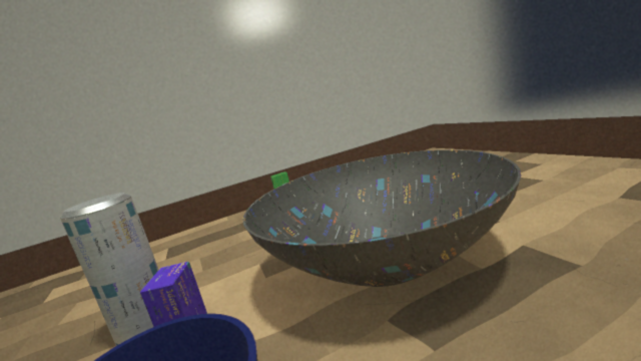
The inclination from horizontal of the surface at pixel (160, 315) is 90°.
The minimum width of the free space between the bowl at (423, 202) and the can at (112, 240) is 9 centimeters.
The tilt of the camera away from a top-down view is 77°.
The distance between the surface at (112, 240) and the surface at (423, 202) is 32 centimeters.
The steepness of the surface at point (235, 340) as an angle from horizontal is 81°.
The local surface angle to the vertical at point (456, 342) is 90°.
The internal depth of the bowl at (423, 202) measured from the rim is 8 centimeters.
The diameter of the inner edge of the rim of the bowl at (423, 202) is 25 centimeters.
